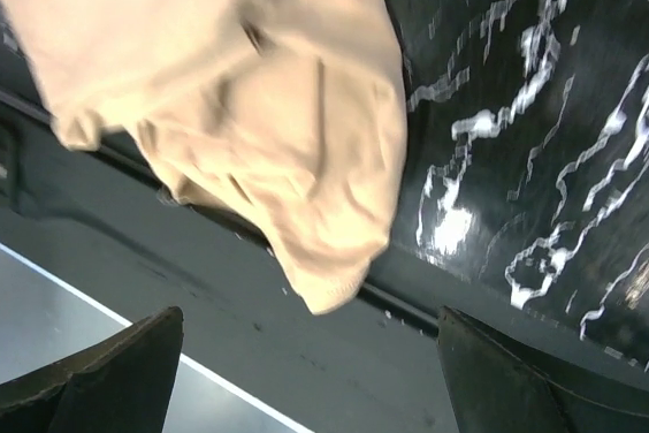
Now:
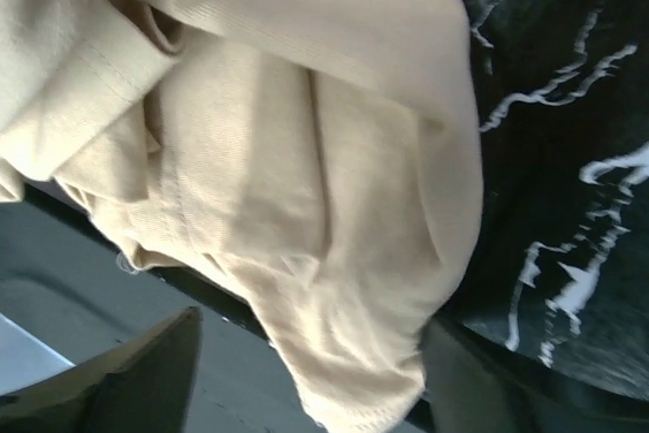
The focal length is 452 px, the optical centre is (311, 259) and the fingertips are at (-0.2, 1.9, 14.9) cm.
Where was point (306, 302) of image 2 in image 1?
[302, 210]
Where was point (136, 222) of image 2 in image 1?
[198, 153]
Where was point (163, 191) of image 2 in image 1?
[221, 134]
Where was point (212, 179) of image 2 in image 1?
[255, 129]
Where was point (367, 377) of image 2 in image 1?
[337, 259]
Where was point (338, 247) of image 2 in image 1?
[329, 172]
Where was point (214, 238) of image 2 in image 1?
[252, 164]
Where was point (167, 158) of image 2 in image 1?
[227, 116]
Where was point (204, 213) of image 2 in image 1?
[247, 149]
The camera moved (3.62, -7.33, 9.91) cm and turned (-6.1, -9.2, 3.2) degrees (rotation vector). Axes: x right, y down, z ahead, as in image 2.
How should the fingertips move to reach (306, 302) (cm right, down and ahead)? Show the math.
Match in image 1: (302, 210)
Lens distortion: small
Without the rotation = (302, 210) rotated by (6.1, 9.2, -3.2) degrees = (371, 158)
Disparity in y = 158 − 302 = -144 px
Pixels from centre = 158 − 259 = -101 px
Depth = (focal length × move down − pixels from centre × move ahead) / disparity = (452 × (-7.33) − (-101) × 9.91) / (-144) = (-3313.16 − (-1000.91)) / (-144) = -2312.25 / (-144) = 16.1 cm
Right of the camera = (x − centre x) × depth / focal length = (306 − 311) × 16.1 / 452 = -0.2 cm
Down from the camera = (y − centre y) × depth / focal length = (302 − 259) × 16.1 / 452 = 1.5 cm
Offset = (right, down, depth) − fingertips = (-0.2, 1.5, 16.1) − (-0.2, 1.9, 14.9) = (0.0, -0.4, 1.2) cm
Between the fingers? maybe
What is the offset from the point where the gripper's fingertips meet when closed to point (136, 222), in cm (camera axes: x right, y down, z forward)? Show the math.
Match in image 1: (198, 153)
Lens distortion: small
Without the rotation = (198, 153) rotated by (6.1, 9.2, -3.2) degrees = (264, 109)
Disparity in x = 264 − 136 = 128 px
Pixels from centre = 264 − 311 = -47 px
Depth = (focal length × move right − pixels from centre × move ahead) / disparity = (452 × 3.62 − (-47) × 9.91) / 128 = (1636.24 − (-465.77)) / 128 = 2102.01 / 128 = 16.4 cm
Right of the camera = (x − centre x) × depth / focal length = (136 − 311) × 16.4 / 452 = -6.3 cm
Down from the camera = (y − centre y) × depth / focal length = (222 − 259) × 16.4 / 452 = -1.3 cm
Offset = (right, down, depth) − fingertips = (-6.3, -1.3, 16.4) − (-0.2, 1.9, 14.9) = (-6.1, -3.2, 1.5) cm
Between the fingers? no
